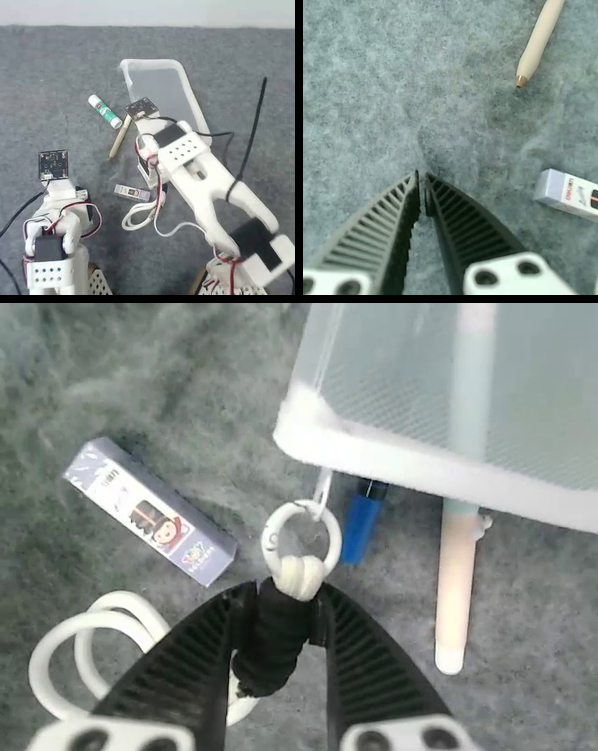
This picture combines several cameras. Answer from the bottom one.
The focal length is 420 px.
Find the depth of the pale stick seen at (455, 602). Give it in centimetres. 16.3 centimetres
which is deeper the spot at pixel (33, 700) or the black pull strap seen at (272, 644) The spot at pixel (33, 700)
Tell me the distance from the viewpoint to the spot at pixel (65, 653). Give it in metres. 0.182 metres
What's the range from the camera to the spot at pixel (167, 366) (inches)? 5.4 inches
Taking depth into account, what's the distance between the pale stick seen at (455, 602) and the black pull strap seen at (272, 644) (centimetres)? 7.7 centimetres
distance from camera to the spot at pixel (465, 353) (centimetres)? 13.3 centimetres
